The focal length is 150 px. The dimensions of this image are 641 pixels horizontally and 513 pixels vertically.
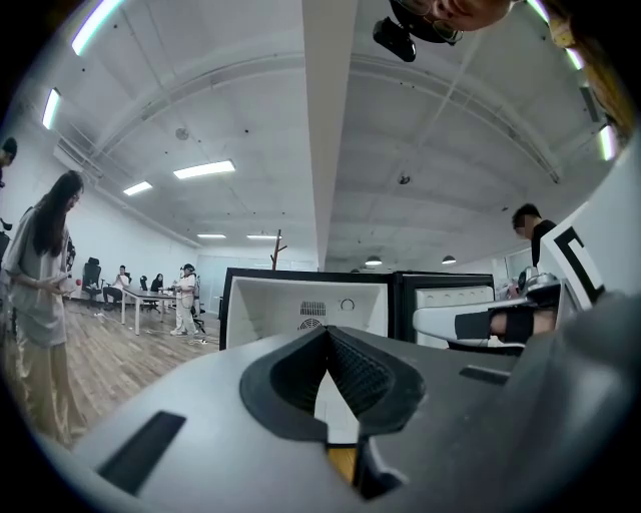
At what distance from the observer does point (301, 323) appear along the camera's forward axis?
1.604 feet

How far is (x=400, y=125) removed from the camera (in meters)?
1.757

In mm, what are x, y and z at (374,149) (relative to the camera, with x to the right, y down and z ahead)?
(905, -1868, 2287)

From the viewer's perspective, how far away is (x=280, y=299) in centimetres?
51.8

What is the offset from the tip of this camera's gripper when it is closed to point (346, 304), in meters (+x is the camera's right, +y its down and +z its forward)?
(0.071, 0.116, 0.392)

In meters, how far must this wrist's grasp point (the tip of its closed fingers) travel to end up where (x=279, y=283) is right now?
0.249

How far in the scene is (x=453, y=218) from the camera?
12.683 ft

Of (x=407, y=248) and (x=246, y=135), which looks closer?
(x=246, y=135)

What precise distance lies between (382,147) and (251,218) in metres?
4.372

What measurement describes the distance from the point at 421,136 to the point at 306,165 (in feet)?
7.165

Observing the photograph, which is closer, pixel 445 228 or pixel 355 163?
pixel 355 163

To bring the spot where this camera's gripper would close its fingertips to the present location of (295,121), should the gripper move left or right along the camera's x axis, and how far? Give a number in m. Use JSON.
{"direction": "left", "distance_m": 0.430}

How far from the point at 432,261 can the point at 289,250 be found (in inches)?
231.01

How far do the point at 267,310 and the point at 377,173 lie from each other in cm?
326.9

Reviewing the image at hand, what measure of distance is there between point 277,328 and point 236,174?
3714 millimetres

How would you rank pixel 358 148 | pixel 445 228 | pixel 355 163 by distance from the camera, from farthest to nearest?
pixel 445 228 > pixel 355 163 > pixel 358 148

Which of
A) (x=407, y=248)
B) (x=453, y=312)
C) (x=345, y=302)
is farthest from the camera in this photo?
(x=407, y=248)

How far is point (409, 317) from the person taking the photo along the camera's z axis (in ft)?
0.836

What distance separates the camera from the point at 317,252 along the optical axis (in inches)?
139.54

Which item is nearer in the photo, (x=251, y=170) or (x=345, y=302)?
(x=345, y=302)

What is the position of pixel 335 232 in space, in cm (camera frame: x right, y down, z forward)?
(42.3, -77.8, 524.6)

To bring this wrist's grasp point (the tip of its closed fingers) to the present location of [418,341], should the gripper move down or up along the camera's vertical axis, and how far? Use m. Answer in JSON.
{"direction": "down", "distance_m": 0.116}

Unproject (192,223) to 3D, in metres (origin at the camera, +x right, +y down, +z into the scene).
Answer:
(-4.993, -1.197, 4.690)

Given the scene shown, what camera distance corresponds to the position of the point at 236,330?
1.084 feet

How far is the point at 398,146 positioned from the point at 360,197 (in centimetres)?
157.4

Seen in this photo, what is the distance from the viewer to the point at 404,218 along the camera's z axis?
4.220 m

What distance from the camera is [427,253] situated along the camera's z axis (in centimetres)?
572.3
